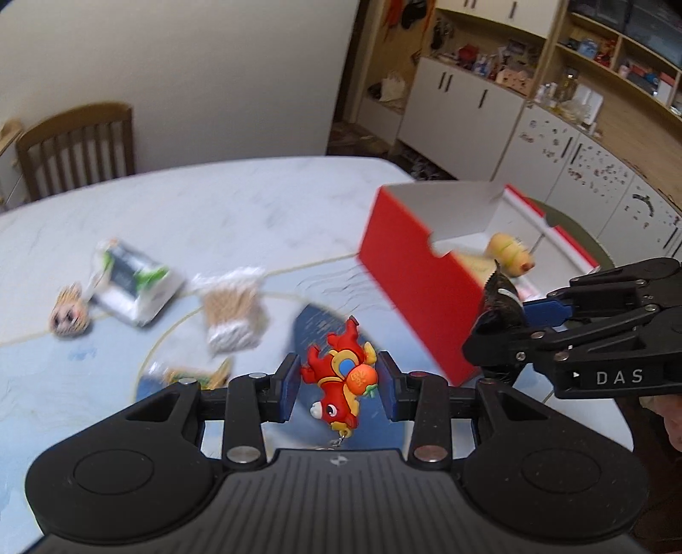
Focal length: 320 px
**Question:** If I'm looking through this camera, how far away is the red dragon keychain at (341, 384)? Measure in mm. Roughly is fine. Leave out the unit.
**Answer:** 139

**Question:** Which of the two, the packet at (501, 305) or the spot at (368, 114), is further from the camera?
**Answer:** spot at (368, 114)

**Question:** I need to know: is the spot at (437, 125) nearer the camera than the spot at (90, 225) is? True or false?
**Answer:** False.

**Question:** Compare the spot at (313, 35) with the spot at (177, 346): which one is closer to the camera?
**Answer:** spot at (177, 346)

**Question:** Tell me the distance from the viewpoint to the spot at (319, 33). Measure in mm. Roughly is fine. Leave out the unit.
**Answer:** 942

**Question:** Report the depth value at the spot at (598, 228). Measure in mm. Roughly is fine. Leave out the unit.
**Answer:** 1320

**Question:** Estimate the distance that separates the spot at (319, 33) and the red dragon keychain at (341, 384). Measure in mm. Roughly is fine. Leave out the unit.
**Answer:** 1288

